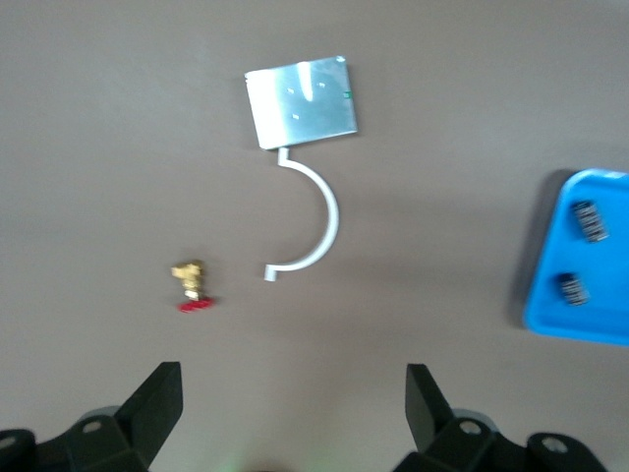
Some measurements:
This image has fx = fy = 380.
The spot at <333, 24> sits 518 mm from the camera.
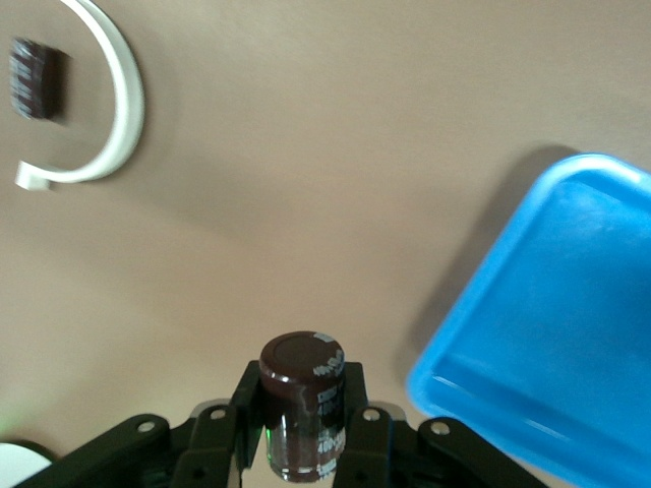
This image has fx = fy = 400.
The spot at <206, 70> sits 329 mm from the camera.
